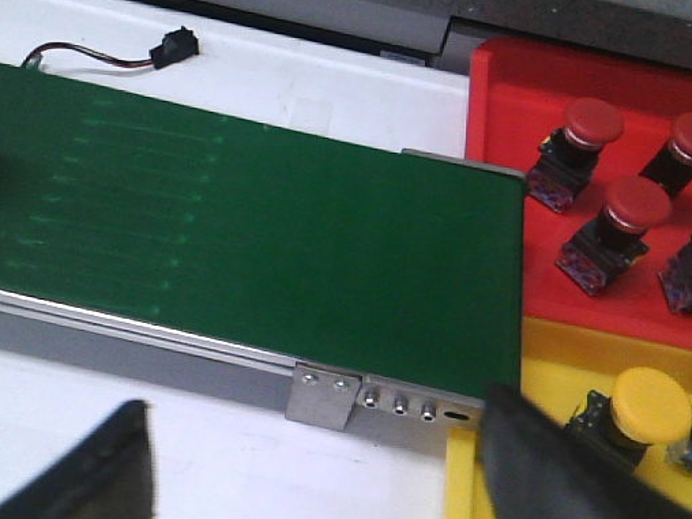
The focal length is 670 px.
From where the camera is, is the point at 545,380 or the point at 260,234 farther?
the point at 545,380

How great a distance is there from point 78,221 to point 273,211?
104 mm

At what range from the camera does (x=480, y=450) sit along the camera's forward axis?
0.328ft

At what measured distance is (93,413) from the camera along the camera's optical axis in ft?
1.199

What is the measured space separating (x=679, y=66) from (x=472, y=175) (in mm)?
224

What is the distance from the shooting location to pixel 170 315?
328 millimetres

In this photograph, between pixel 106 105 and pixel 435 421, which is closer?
pixel 435 421

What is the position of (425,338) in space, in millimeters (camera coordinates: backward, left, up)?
(-341, -40, -40)

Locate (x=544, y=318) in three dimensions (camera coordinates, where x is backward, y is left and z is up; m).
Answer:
(-0.403, -0.116, -0.034)

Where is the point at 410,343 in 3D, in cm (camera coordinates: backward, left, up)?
(-33.8, -3.2, -4.2)

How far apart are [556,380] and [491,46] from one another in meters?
0.272

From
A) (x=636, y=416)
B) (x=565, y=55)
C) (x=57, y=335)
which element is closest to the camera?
(x=636, y=416)

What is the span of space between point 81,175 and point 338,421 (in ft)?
0.647

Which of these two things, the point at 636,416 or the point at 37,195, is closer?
the point at 636,416

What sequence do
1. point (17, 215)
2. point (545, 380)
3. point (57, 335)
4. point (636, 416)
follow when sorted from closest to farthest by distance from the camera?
point (636, 416) < point (17, 215) < point (57, 335) < point (545, 380)

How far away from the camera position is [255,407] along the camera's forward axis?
0.380 m

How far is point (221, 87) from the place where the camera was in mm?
514

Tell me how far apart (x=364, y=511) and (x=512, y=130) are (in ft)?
1.042

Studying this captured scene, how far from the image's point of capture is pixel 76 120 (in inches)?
15.28

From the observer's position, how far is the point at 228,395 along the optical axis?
15.05 inches

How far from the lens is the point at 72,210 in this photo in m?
0.354

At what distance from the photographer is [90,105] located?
396 mm

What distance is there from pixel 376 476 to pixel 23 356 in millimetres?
211
